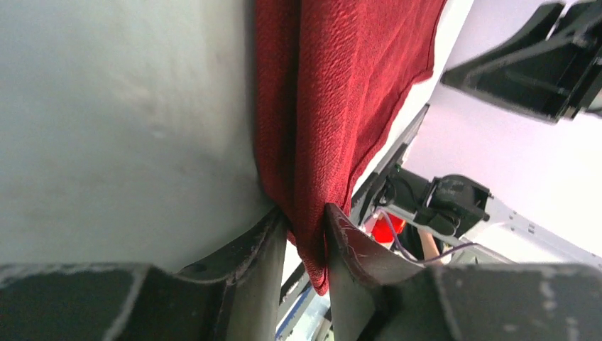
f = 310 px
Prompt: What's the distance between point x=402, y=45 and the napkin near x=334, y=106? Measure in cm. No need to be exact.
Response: 13cm.

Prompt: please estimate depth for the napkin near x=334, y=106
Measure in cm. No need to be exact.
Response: 10cm.

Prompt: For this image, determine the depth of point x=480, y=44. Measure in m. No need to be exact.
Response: 0.62m.

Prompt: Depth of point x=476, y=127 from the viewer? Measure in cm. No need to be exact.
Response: 70cm.

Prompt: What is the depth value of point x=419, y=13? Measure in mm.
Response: 204mm.

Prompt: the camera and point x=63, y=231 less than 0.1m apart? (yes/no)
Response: Yes.

